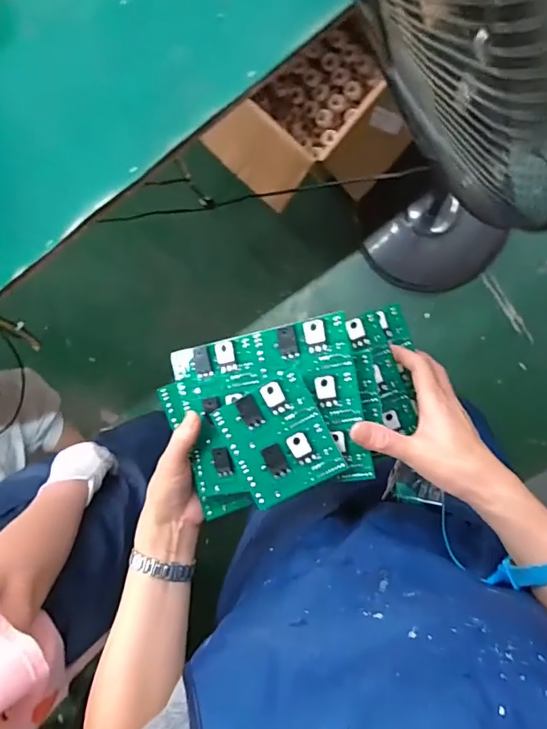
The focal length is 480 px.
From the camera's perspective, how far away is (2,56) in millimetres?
720

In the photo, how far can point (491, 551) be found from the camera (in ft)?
1.30

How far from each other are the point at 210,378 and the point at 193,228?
3.666 ft

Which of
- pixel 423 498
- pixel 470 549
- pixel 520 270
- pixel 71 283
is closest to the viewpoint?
pixel 470 549

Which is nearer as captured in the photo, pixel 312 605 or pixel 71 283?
pixel 312 605

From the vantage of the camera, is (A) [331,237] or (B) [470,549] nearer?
(B) [470,549]

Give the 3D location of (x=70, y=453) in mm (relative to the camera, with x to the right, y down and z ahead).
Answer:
(-302, 135, 712)

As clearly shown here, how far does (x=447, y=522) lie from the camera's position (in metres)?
0.42

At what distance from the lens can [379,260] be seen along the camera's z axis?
1372 millimetres

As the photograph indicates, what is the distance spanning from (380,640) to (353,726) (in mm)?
56

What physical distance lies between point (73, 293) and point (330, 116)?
2.961 ft

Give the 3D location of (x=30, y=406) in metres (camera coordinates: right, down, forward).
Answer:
(-0.613, 0.110, 1.214)

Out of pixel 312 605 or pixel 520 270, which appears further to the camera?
pixel 520 270

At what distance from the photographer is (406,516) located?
418mm

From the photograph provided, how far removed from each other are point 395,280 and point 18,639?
1.22 m

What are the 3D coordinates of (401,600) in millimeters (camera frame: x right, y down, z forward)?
(80, 147, 287)

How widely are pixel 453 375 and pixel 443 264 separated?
1.043ft

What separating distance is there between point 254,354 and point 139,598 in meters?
0.24

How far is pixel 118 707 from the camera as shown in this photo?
38.3cm

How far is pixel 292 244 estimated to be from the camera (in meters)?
1.39

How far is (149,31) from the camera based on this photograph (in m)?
0.67

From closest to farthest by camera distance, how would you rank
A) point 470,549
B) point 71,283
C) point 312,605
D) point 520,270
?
point 312,605, point 470,549, point 520,270, point 71,283

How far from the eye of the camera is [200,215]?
4.655ft
